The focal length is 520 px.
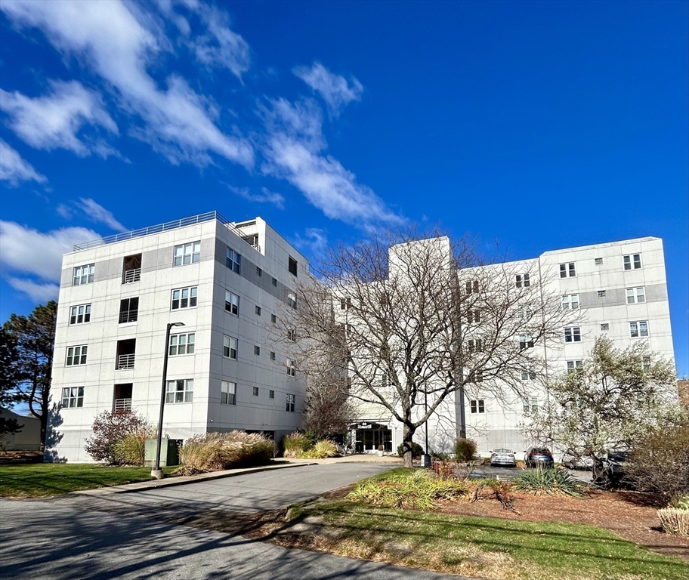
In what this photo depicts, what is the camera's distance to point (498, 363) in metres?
19.9

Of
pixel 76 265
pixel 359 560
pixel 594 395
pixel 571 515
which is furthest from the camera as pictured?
pixel 76 265

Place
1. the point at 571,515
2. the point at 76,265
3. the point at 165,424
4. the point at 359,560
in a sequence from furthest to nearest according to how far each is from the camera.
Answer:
the point at 76,265 > the point at 165,424 > the point at 571,515 > the point at 359,560

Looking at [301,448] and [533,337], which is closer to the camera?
[533,337]

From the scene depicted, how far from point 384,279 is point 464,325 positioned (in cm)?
377

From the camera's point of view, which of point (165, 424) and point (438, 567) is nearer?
point (438, 567)

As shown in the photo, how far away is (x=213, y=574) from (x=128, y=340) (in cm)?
3060

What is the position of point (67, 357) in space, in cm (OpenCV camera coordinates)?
(-1998, 488, 3725)

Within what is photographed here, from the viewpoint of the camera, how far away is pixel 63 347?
3759cm

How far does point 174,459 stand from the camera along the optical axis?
85.6 ft

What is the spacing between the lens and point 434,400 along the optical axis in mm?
40031

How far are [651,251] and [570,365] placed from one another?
37.9 ft

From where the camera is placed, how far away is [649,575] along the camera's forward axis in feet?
25.2

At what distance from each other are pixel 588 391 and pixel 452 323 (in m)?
5.39

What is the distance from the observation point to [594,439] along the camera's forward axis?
16.7 metres

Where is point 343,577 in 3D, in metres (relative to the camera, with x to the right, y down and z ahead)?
(-0.02, 4.42, 7.94)

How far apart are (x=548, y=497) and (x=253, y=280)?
27.8m

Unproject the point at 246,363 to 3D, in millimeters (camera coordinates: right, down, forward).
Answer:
(-6935, 5221, 36594)

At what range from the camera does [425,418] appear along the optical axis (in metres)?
20.5

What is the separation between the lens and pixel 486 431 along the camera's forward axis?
43438 mm

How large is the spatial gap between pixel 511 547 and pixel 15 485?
1662cm

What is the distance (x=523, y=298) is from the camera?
70.9ft

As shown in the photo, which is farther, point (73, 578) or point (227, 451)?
point (227, 451)
